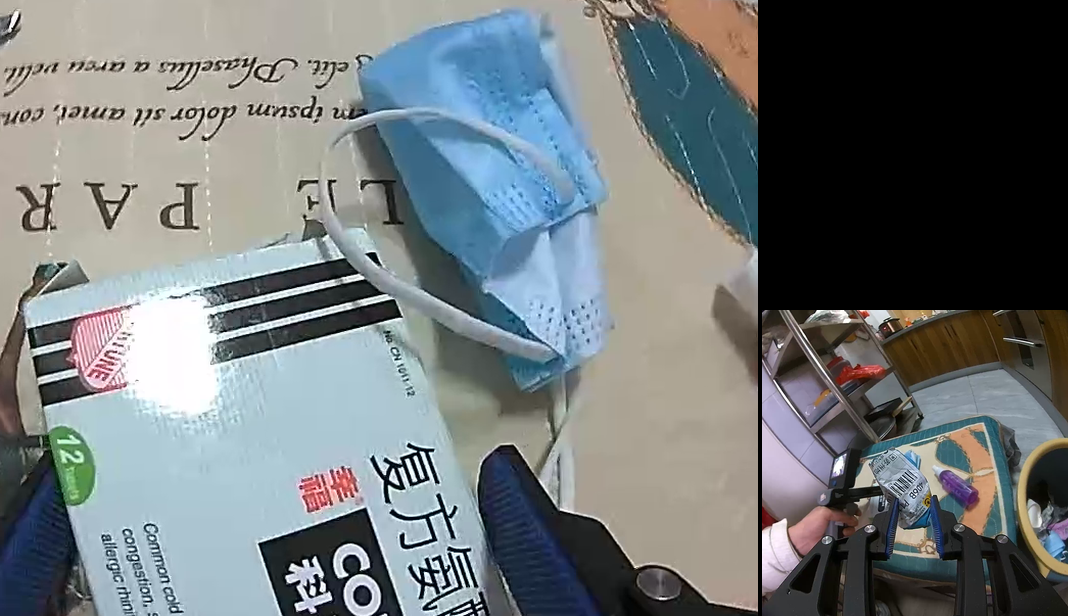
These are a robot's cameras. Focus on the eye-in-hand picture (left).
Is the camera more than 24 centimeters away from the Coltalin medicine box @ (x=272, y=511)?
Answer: No.
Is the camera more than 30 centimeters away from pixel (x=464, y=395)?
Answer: No.
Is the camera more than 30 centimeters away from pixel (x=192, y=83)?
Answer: No.
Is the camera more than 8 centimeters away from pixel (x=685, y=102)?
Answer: Yes.
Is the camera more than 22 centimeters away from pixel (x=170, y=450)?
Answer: No.
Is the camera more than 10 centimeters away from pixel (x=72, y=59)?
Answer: Yes.
